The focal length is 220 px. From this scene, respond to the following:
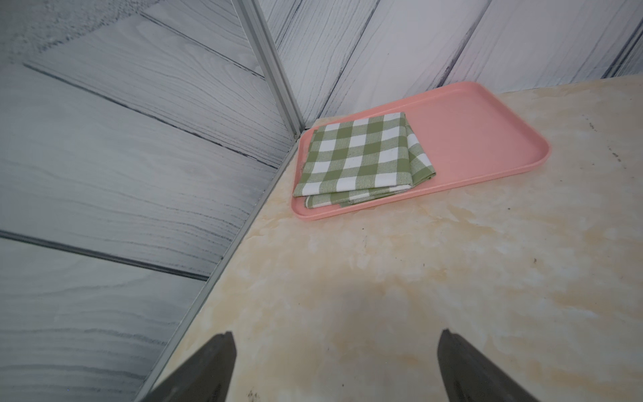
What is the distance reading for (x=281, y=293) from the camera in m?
0.228

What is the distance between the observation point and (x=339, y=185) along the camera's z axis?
27.6cm

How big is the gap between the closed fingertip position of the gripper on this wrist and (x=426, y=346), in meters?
0.113

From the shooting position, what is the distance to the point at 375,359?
171mm

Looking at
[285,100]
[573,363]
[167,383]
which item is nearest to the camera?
[167,383]

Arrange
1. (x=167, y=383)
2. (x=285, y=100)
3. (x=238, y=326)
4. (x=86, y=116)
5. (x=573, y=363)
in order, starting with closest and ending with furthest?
(x=167, y=383), (x=573, y=363), (x=238, y=326), (x=86, y=116), (x=285, y=100)

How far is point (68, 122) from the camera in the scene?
0.768 feet

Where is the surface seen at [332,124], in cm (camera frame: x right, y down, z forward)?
(1.1, -13.5, 38.9)

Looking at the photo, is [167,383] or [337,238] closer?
[167,383]

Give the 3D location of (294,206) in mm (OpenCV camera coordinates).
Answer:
(-41, -2, 290)

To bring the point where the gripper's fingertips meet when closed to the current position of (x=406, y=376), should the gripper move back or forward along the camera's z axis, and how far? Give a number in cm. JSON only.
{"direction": "forward", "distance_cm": 6.4}

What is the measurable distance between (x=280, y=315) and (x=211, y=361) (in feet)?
0.474

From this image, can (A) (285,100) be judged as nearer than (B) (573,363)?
No

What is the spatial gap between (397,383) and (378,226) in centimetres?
13.0

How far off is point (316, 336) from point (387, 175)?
0.176 meters

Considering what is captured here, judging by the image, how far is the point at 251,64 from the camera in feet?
1.293

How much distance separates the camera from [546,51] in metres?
0.319

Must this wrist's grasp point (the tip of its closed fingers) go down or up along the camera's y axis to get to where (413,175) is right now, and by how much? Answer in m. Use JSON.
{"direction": "up", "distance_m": 0.086}

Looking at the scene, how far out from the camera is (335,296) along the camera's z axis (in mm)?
211

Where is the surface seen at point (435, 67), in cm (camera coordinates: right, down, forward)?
(18.2, -21.9, 37.4)

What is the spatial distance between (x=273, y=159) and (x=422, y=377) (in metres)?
0.388

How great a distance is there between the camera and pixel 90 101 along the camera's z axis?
0.246 m

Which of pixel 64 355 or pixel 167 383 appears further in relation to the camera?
pixel 64 355

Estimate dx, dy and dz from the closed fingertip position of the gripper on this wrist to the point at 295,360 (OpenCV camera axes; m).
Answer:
(-0.026, 0.067, 0.091)

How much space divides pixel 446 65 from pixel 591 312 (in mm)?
356

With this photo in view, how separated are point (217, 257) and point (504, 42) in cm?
53.0

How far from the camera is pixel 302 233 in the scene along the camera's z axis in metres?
0.268
